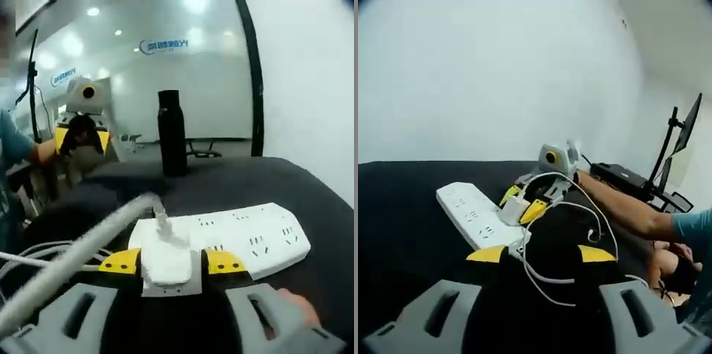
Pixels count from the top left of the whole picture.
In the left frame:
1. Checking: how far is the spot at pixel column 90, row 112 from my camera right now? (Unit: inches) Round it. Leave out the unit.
10
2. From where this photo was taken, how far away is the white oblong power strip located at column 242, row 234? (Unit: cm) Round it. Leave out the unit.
15
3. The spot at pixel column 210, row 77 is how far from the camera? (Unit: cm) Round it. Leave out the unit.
61
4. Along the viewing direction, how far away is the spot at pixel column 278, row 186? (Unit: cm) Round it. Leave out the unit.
30
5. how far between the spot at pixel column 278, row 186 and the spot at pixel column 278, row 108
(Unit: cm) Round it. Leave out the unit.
37
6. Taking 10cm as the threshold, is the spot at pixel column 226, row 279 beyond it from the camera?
no
